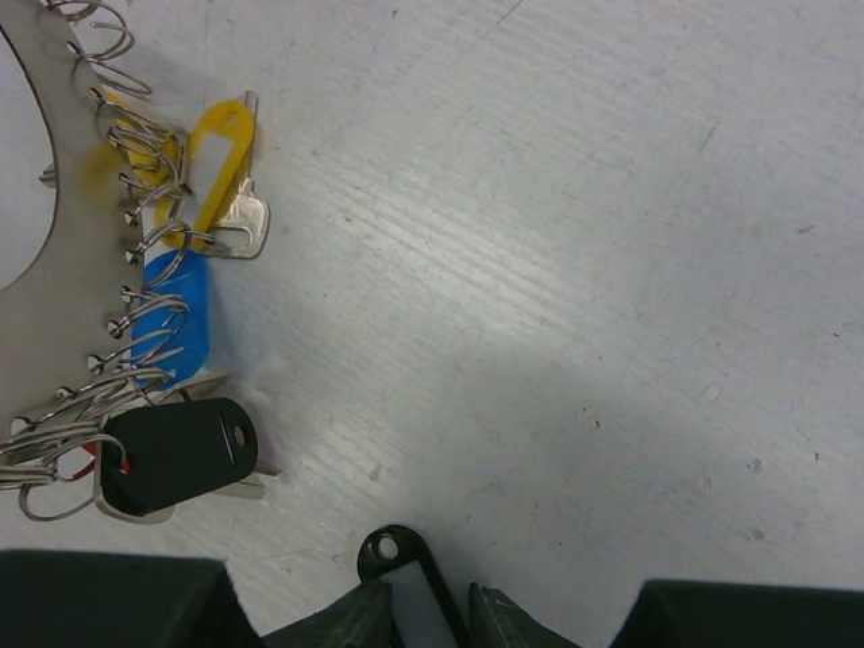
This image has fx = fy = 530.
If I drag the black-rimmed tag at (409, 594) straight toward the black key at (177, 452), which way does it move in the image, right or left?
Left
If a cursor that belongs on the black-rimmed tag at (409, 594) sat on the blue key at (182, 319) instead, which way would it be off, left or right?
Left
A caption banner slides in from one edge of the photo. From which edge, top or bottom, must it come to cover the black-rimmed tag at (409, 594) before the black key at (177, 452)?
Bottom
Is the blue key at (182, 319) closer to the right or left edge of the photo?
Left
